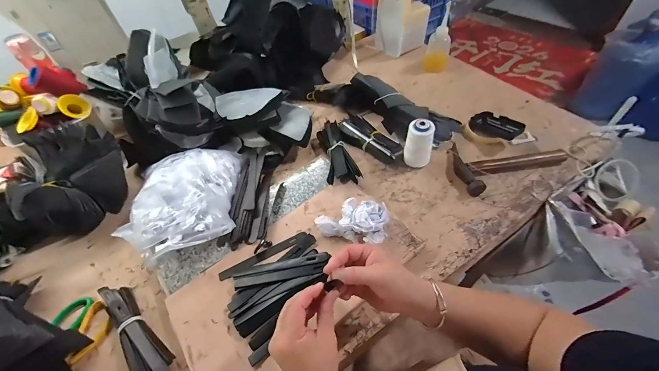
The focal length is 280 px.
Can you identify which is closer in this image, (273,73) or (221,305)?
(221,305)

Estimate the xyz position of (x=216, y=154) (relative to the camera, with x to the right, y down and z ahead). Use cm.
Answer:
(-24.7, -6.7, 60.9)

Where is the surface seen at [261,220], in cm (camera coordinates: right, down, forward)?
(-13.2, 6.7, 53.8)

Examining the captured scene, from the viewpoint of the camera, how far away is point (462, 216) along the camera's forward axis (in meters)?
0.517

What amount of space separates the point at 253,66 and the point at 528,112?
0.686 m

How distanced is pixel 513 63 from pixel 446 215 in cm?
194.9

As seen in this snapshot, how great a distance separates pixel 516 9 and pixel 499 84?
80.60 inches

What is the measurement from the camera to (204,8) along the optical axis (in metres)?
0.927

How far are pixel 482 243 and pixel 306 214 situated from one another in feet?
1.049

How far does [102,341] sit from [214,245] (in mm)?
219

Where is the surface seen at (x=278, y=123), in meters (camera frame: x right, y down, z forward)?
(-0.119, -0.145, 0.648)

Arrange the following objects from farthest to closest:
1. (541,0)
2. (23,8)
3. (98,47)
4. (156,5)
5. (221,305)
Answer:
(541,0) → (156,5) → (98,47) → (23,8) → (221,305)

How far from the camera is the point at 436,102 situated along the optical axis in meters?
0.733

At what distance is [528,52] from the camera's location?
1.925m

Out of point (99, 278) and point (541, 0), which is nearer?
point (99, 278)

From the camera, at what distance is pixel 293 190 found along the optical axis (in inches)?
22.87

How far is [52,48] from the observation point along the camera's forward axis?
2.431ft

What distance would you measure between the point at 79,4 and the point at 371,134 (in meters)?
0.847

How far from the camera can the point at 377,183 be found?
23.34 inches

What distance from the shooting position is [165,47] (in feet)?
1.943

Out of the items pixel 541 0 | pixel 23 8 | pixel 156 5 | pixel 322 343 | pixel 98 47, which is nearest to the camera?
pixel 322 343

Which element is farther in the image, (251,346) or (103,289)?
(103,289)

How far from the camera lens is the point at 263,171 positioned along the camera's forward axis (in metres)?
0.606
